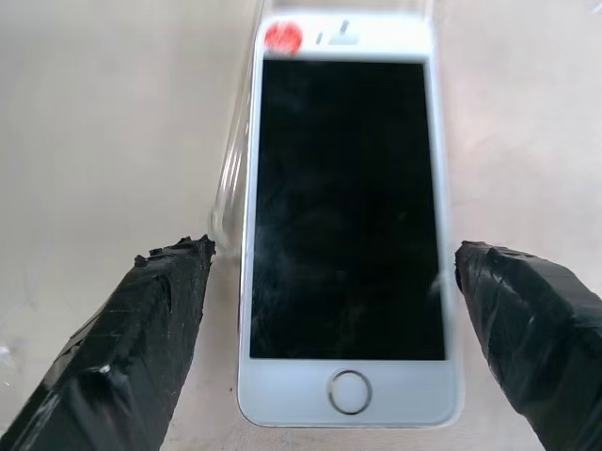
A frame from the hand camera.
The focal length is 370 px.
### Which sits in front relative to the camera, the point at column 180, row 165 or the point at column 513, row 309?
The point at column 513, row 309

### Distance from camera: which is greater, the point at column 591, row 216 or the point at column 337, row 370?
The point at column 591, row 216

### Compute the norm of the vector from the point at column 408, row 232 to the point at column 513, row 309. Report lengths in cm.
Around 3.7 centimetres

